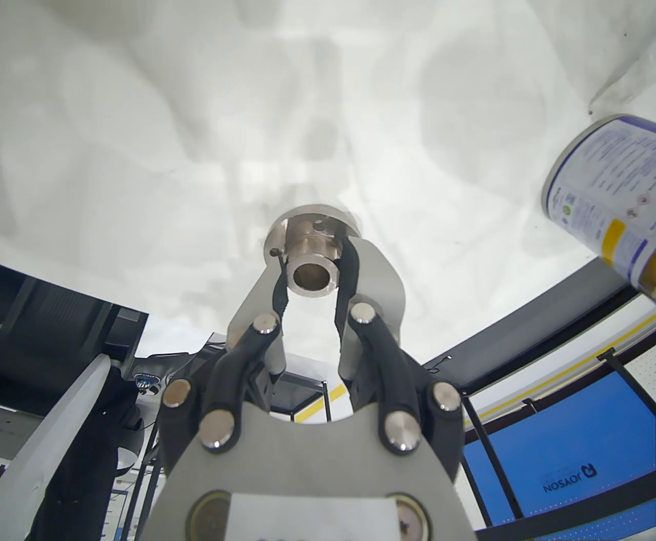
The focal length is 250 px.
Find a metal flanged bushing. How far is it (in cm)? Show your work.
Position in the image: (301, 237)
Edges: (269, 230), (336, 260)
Apparent size = √((336 - 269)² + (260 - 230)²) = 73 px
Physical size ≈ 3.8 cm
Distance = focal length · physical size / apparent size = 250 · 3.8 / 73 = 13.0 cm
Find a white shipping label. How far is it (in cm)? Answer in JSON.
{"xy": [256, 517], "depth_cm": 4.3}
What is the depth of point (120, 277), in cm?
15.0
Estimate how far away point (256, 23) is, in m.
0.080
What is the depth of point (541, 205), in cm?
13.4
